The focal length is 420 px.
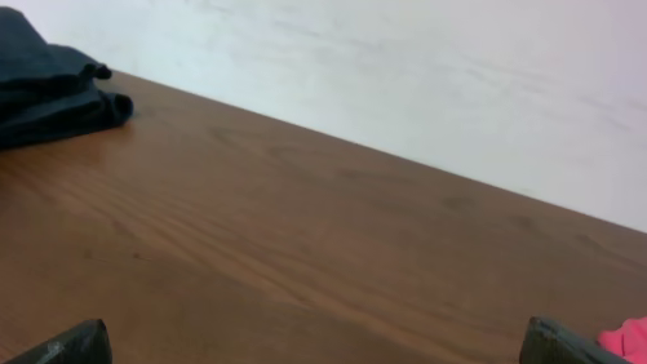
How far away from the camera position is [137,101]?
2.051 feet

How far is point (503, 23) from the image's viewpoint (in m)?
0.508

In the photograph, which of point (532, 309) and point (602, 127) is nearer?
point (532, 309)

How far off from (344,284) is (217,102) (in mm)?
427

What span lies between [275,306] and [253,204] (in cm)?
14.4

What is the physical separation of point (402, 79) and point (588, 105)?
0.740ft

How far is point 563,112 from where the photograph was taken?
0.525m

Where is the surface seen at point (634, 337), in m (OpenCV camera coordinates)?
(0.253, 0.127, 0.339)

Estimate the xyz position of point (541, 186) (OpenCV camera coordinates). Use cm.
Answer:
(29.3, 0.6, 56.9)

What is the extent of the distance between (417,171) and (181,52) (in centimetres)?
41.2

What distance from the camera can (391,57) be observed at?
56.4 cm

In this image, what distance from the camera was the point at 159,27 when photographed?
661mm

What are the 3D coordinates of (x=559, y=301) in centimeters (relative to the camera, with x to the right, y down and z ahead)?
(22.5, 11.4, 39.7)

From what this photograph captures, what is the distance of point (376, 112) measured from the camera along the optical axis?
0.603m

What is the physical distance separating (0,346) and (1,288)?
55 millimetres

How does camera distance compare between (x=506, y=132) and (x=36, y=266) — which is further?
(x=506, y=132)

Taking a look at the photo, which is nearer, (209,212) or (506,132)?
(209,212)

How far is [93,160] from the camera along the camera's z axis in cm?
46.4

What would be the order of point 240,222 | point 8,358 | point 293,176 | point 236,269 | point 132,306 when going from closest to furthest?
1. point 8,358
2. point 132,306
3. point 236,269
4. point 240,222
5. point 293,176

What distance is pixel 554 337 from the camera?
83 mm

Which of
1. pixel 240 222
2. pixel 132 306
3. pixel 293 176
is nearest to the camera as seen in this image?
pixel 132 306

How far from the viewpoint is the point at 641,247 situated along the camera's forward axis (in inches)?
20.22

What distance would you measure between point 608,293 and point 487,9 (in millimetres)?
341
